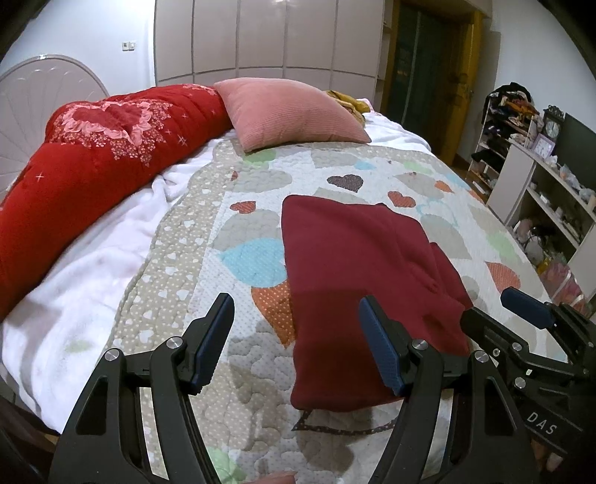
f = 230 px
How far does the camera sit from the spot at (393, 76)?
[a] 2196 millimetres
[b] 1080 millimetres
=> [a]
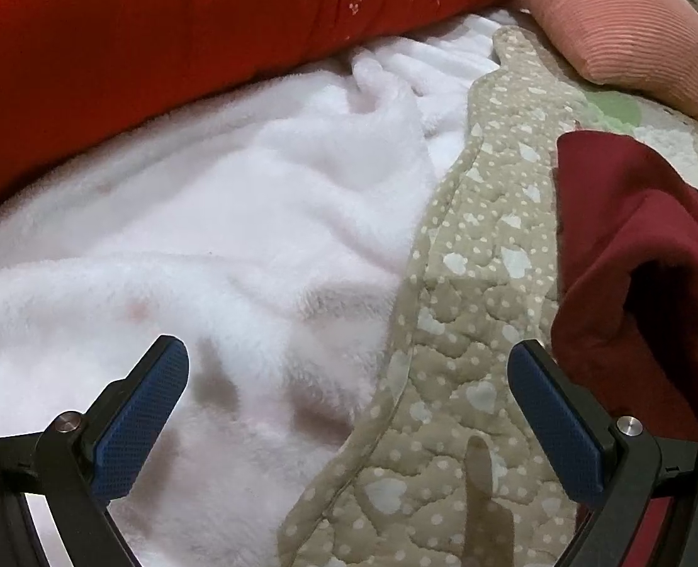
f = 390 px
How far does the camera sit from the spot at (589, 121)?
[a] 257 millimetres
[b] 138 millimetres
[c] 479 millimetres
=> [a]
